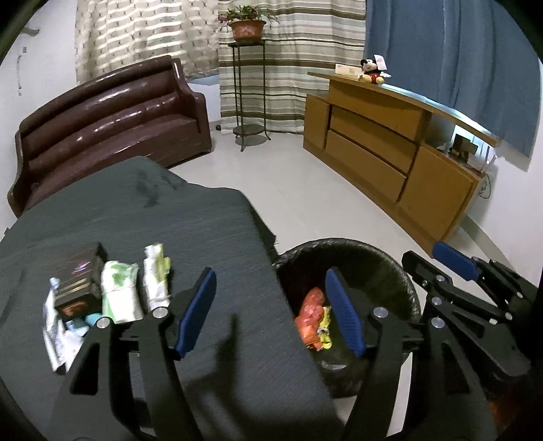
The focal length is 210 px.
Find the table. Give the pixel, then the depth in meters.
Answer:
[203, 237], 0.201 meters

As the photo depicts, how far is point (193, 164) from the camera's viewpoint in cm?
153.4

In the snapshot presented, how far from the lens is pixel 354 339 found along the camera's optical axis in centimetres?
6.8

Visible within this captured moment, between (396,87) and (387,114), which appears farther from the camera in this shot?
(396,87)

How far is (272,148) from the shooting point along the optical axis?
5.621 ft

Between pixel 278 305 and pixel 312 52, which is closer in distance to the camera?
pixel 278 305

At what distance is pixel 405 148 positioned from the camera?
2.667 feet

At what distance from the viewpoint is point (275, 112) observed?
1.79 m

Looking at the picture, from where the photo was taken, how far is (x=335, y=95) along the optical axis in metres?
1.06

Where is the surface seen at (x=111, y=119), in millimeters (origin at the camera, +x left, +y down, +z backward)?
(1422, -887, -1269)

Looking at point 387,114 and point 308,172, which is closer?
point 387,114

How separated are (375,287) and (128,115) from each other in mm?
2041

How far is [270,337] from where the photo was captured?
13.3 centimetres

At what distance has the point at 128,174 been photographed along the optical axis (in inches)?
13.84

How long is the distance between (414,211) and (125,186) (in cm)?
113.8

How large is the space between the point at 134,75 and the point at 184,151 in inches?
38.84

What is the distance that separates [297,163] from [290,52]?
1.05 m

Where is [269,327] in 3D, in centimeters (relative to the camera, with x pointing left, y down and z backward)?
(0.2, 7.8, -13.8)
